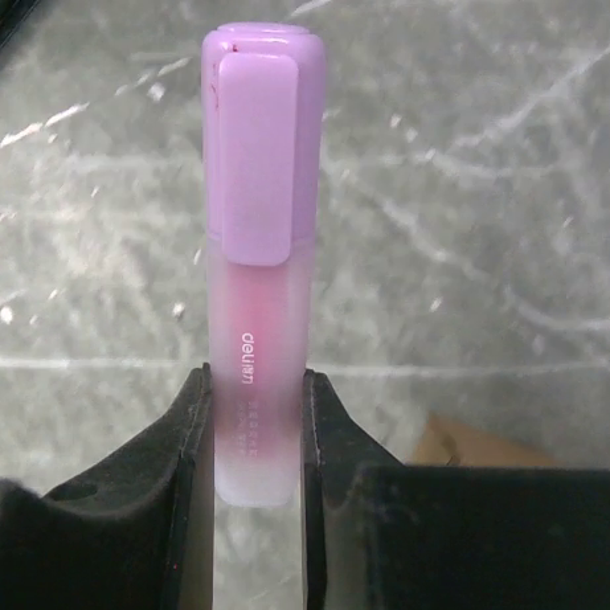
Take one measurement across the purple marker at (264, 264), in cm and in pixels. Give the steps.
Real span ≈ 2.2 cm
Opposite edges: (208, 264), (312, 264)
Span in the image = 312 - 208 = 104 px
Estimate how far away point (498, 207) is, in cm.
28.2
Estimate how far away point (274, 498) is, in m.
0.155
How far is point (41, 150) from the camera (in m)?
0.300
